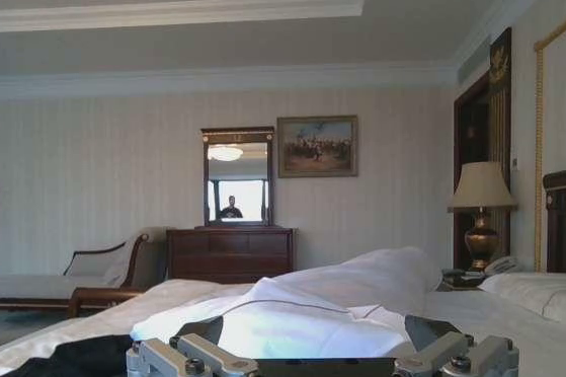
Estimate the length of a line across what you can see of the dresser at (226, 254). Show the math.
Real size: about 114.5 cm
Edge pixels: (168, 254), (293, 254)
Apparent size = 293 - 168 = 125 px
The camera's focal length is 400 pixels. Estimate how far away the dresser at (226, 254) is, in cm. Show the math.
Depth = focal length * real size / apparent size = 400 * 114.5 / 125 = 366.4 cm
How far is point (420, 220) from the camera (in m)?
3.926
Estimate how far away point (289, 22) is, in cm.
308.3
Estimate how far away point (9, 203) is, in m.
4.222
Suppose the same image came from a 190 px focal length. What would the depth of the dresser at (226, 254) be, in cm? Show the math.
Depth = focal length * real size / apparent size = 190 * 114.5 / 125 = 174.0 cm
